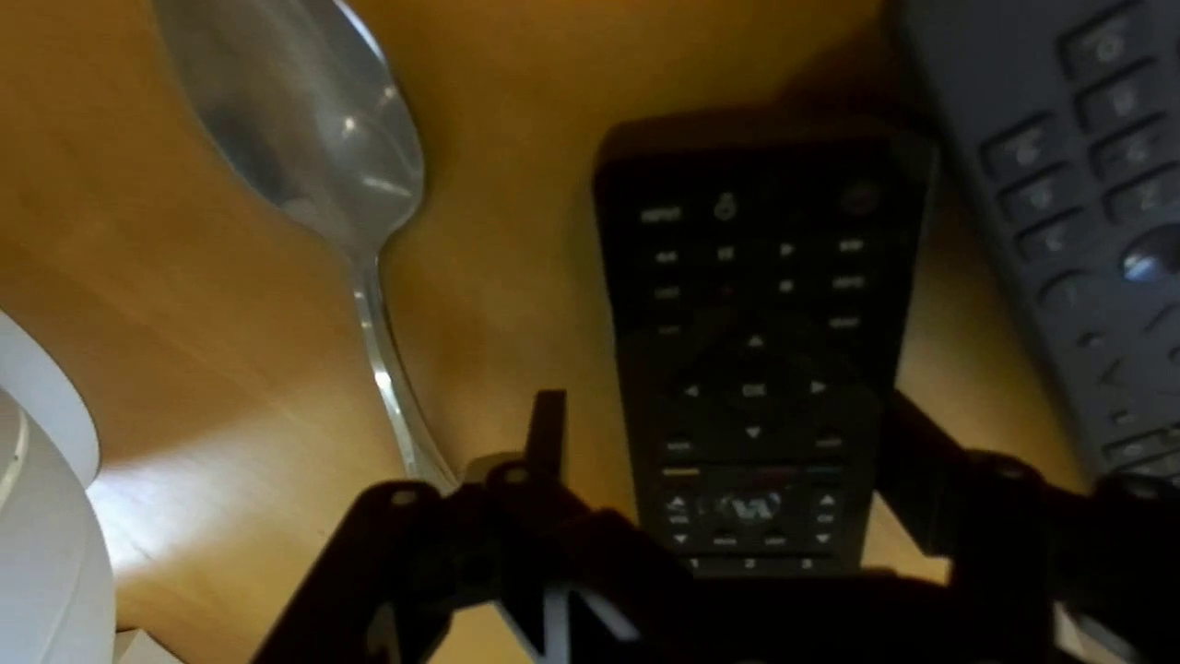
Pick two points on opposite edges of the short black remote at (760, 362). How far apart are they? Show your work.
Physical span ≈ 5.4 cm
Edges: (618, 374), (899, 351)
Apparent span = √((899 − 618)² + (374 − 351)²) = 282 px
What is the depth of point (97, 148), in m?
0.14
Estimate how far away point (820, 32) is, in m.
0.12
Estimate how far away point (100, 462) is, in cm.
21.7
